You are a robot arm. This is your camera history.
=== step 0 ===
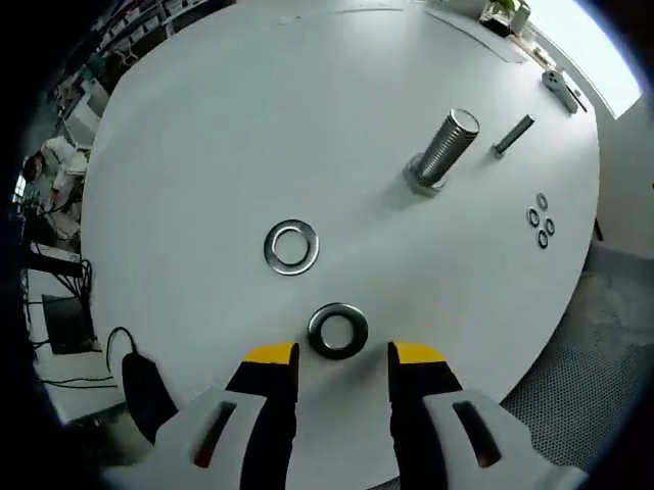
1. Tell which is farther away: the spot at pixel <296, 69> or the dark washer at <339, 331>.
The spot at pixel <296, 69>.
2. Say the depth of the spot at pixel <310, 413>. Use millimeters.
About 116 mm.
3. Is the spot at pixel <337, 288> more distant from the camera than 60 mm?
Yes.
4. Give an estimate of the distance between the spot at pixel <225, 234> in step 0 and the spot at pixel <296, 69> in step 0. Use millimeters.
About 192 mm.
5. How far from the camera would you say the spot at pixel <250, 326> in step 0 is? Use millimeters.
About 128 mm.
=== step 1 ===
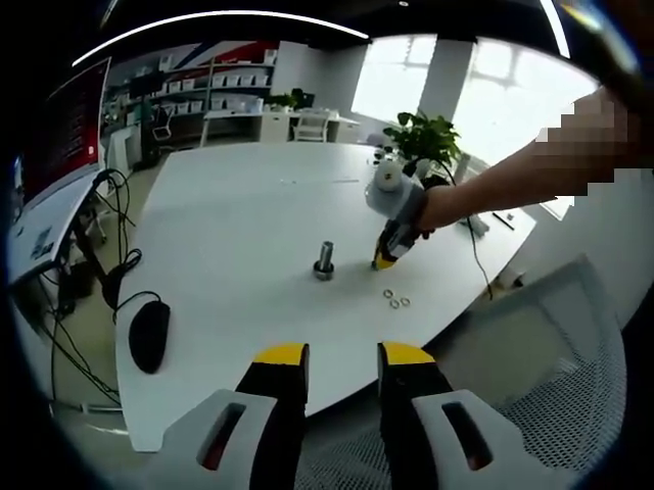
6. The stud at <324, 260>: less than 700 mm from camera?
Yes.
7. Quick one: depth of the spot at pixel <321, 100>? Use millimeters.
About 4782 mm.
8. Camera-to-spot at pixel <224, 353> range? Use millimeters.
About 234 mm.
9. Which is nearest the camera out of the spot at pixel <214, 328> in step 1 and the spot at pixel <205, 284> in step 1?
The spot at pixel <214, 328> in step 1.
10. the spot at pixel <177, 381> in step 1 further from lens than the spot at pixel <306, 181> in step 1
No.
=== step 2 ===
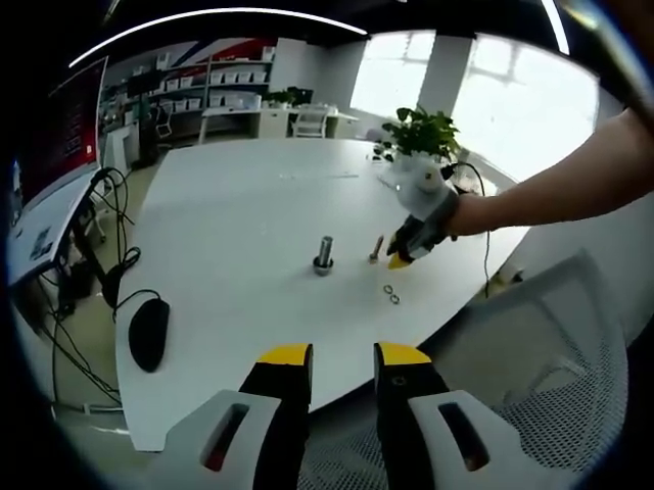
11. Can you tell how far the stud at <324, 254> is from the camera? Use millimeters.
About 357 mm.
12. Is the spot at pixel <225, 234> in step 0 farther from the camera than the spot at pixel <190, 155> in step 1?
No.
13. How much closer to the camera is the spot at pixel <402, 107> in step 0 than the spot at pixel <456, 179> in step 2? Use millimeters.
1015 mm.
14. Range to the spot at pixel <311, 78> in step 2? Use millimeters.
About 4393 mm.
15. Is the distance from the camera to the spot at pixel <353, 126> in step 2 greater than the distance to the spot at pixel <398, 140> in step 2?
Yes.
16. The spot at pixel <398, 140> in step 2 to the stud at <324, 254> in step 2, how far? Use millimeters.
About 893 mm.
